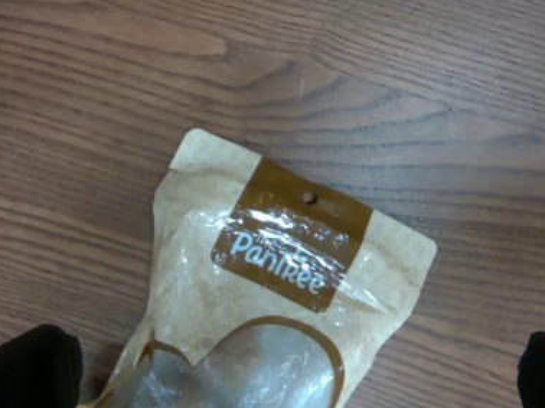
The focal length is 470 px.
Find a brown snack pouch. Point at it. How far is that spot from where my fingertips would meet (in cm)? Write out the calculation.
Where the fingertips would meet: at (289, 353), depth ~ 9.5 cm
Brown snack pouch: at (290, 270), depth ~ 25.0 cm
Forward = object depth - fingertip depth = 25.0 - 9.5 = 15.5 cm
Right of the fingertips ~ -0.1 cm
Down from the fingertips ~ 1.1 cm
Total distance = sqrt(forward**2 + right**2 + down**2) = sqrt(15.5**2 + (-0.1)**2 + 1.1**2) = 15.5 cm
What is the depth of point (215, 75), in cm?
26.7
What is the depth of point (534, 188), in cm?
26.7
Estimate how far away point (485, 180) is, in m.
0.267
